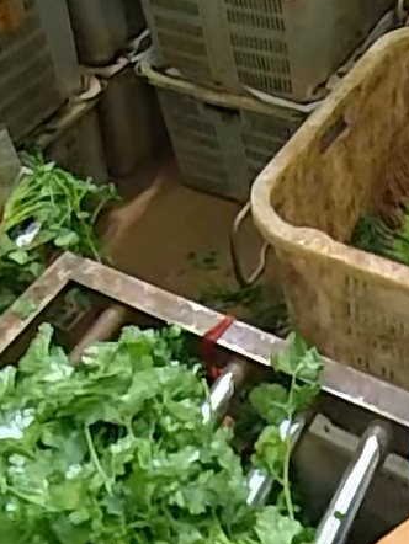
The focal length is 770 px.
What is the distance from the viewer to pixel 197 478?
1.548 ft

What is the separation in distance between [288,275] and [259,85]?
2.655ft

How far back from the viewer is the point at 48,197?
0.908 metres

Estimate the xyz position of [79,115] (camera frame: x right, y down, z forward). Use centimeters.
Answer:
(-27.2, -34.6, 171.2)

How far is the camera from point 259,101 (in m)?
1.630

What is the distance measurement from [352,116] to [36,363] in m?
0.635

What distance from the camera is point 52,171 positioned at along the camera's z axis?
0.936 meters

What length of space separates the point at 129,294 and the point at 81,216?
31.5 cm

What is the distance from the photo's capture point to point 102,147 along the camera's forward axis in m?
1.919

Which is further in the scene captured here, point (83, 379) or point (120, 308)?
point (120, 308)

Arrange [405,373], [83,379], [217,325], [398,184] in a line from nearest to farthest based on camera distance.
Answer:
[83,379] < [217,325] < [405,373] < [398,184]

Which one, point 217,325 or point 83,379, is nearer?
point 83,379

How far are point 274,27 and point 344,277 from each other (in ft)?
2.742

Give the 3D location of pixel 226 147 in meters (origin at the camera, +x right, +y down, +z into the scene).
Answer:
(0.051, -0.293, 1.793)

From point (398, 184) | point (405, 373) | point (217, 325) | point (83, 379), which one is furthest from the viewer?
point (398, 184)

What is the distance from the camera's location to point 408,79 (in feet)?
3.718

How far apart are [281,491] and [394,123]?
778 mm

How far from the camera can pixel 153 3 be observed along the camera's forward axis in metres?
1.628

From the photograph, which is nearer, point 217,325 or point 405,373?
point 217,325

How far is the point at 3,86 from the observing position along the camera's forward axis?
1.539m

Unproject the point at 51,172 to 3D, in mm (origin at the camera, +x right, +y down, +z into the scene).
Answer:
(-180, -119, 935)

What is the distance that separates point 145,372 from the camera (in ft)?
1.721

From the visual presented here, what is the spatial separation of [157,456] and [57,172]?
1.734 feet
